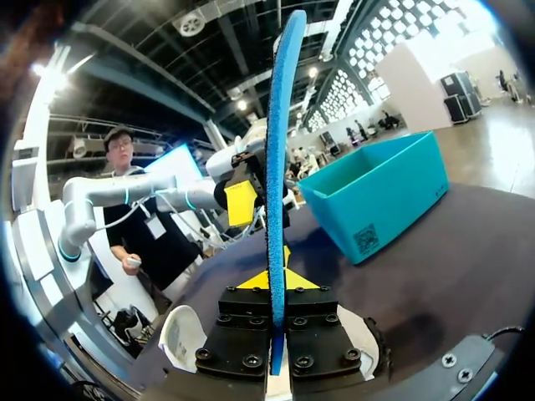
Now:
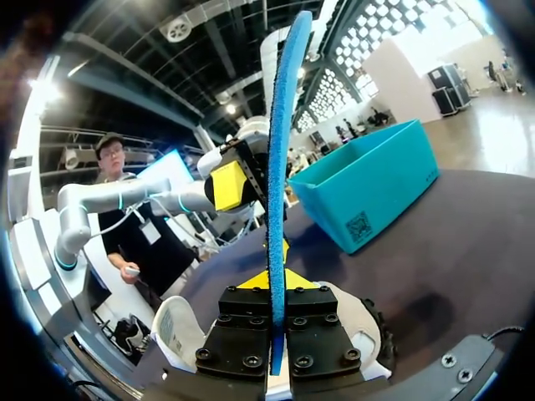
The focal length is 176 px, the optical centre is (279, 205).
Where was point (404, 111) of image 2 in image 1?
[415, 116]
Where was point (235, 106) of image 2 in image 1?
[246, 102]
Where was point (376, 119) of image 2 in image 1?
[387, 123]
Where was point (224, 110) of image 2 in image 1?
[235, 106]
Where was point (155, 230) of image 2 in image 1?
[160, 225]
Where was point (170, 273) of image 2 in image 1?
[174, 268]
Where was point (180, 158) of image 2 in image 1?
[189, 151]
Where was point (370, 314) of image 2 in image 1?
[371, 333]
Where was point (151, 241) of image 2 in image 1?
[156, 236]
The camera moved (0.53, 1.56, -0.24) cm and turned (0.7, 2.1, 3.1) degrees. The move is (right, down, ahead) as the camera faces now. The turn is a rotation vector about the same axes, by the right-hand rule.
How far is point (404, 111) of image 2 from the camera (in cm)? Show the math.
Same point in image 1: (415, 116)
Lens distortion: too large to triangulate
Depth by eye: about 392.1 cm
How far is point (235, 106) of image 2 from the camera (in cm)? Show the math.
Same point in image 1: (246, 102)
Lens distortion: too large to triangulate
Depth by eye: about 639.3 cm
